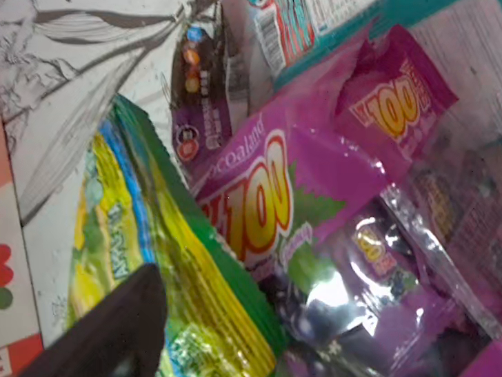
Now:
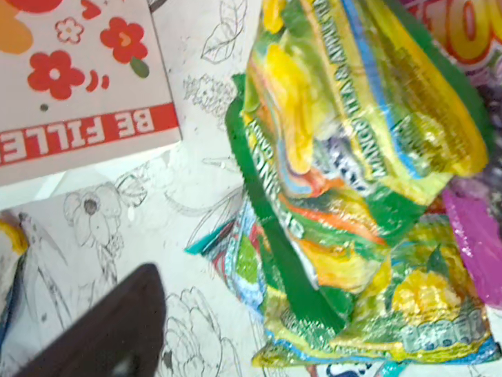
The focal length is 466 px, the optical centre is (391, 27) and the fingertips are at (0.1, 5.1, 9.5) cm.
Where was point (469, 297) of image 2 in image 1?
out of view
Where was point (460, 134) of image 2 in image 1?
[237, 339]
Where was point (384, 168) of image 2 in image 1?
out of view
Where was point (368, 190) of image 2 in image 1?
out of view
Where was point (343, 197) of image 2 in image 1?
out of view
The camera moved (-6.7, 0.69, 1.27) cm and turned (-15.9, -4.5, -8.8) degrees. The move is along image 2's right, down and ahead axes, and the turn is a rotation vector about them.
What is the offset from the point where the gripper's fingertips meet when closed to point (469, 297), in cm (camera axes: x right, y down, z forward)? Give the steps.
Match in image 1: out of view, so can't triangulate
Depth ≈ 22.3 cm
Right of the camera ≈ 3.8 cm
Down from the camera ≈ 12.1 cm
From the fingertips = (right, down, depth) - fingertips = (3.8, 12.1, 22.3) - (0.1, 5.1, 9.5) = (3.7, 7.0, 12.8) cm
Between the fingers? no
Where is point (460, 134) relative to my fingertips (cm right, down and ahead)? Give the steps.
Match in image 1: (237, 339)
Lens distortion: small
Corrected for the turn = (237, 339) rotated by (15.9, 4.5, 8.8) degrees = (262, 154)
Shift in x = 262 - 460 = -198 px
Pixels from centre = 262 - 391 = -129 px
Depth = (focal length * move right - pixels from centre * move ahead) / shift = (466 * (-6.7) - (-129) * 1.27) / (-198) = (-3122.2 - (-163.83)) / (-198) = -2958.37 / (-198) = 14.9 cm
Right of the camera ≈ 2.2 cm
Down from the camera ≈ 3.2 cm
From the fingertips = (right, down, depth) - fingertips = (2.2, 3.2, 14.9) - (0.1, 5.1, 9.5) = (2.1, -1.9, 5.4) cm
Between the fingers? no
